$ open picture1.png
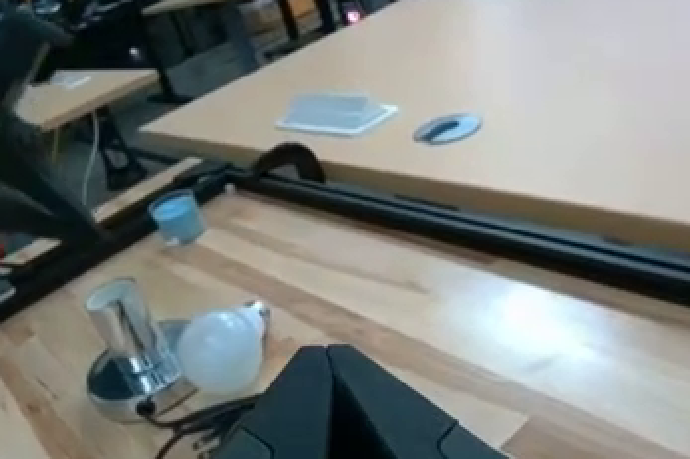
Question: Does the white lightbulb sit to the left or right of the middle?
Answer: left

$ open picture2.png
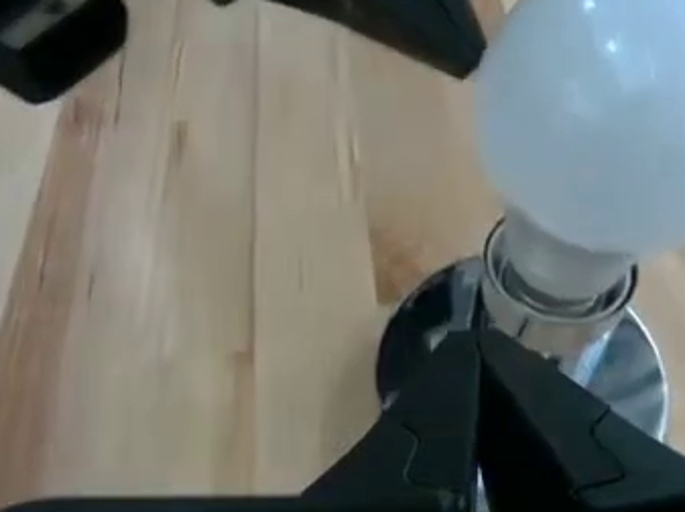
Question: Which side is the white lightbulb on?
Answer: right

